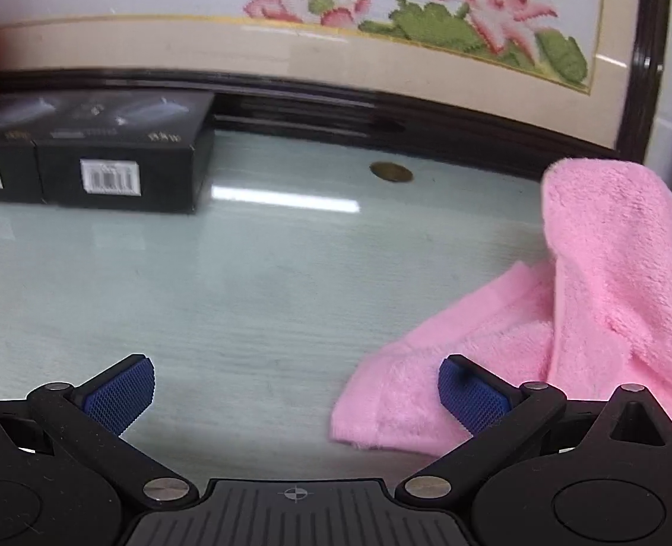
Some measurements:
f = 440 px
- Is point (420, 67) nearer to the point the photo was taken from than point (370, 284)?
- No.
- Is point (250, 241) nearer to the point the photo was taken from than point (166, 377)?
- No.
- Is point (114, 186) nearer to the point the photo was taken from than point (183, 376)?
- No.
- Estimate depth: point (384, 181). I need it in inches. Round it.
- 13 in.
- How much distance lies between point (384, 181) and point (370, 284), point to point in inches? Round it.
- 5 in.
- how far is it point (114, 186) to point (420, 67)
I need it in inches. Round it.
- 10 in.
- How far is point (250, 241) away from point (166, 377) in inches? Round it.
- 4 in.
